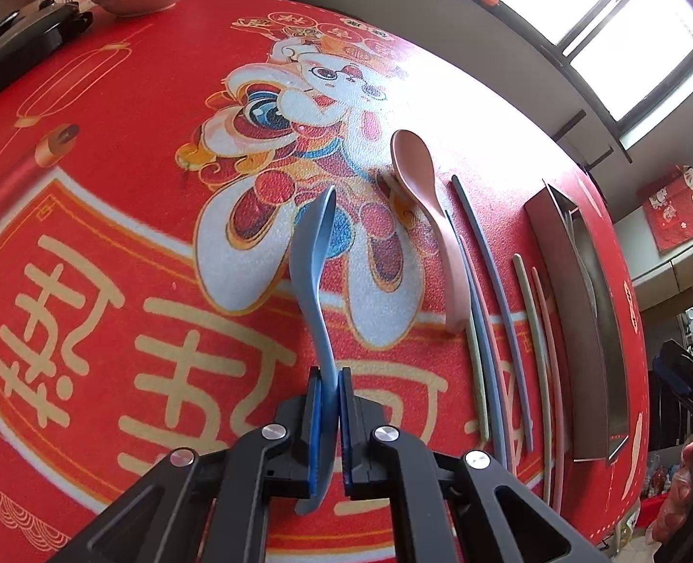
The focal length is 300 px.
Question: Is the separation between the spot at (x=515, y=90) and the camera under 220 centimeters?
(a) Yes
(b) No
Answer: a

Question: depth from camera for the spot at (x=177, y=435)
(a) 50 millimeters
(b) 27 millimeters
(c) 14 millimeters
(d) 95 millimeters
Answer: d

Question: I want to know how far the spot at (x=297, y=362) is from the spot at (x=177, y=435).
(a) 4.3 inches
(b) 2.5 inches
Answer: b

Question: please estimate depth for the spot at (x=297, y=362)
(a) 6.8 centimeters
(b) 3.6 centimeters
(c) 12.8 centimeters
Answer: c

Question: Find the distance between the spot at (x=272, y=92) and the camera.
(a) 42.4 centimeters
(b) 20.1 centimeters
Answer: b

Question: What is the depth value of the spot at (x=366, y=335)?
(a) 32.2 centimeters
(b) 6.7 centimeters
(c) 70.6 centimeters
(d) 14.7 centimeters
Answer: d

